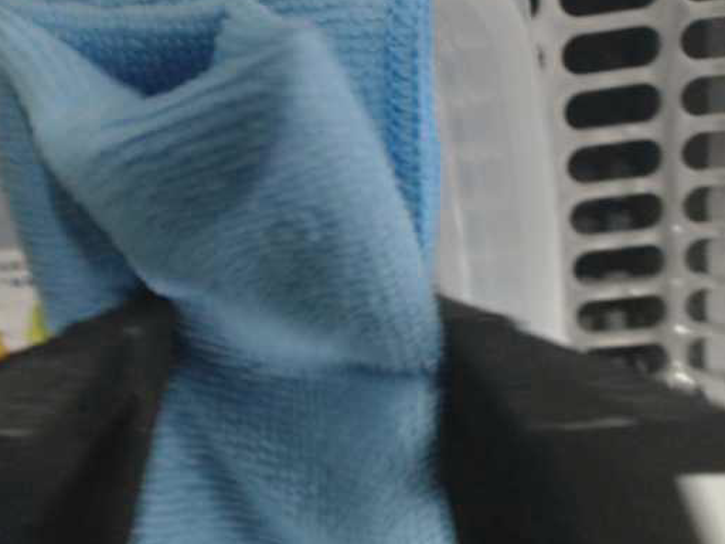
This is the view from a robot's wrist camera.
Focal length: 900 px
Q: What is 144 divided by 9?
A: 16
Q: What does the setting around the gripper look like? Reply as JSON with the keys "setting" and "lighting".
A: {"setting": "close-up beside pale plastic containers, one with slotted holes", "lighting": "dim"}
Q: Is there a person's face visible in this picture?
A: No, there is no face in view.
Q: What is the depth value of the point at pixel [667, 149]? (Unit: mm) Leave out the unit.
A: 204
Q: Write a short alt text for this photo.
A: Blue ribbed cloth between dark gripper fingers
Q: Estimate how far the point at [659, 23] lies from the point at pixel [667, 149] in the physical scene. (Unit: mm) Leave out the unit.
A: 28
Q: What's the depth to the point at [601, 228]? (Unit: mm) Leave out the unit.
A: 214
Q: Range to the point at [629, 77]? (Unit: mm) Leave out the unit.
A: 198
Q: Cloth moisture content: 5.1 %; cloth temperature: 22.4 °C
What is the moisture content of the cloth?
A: 5.1 %
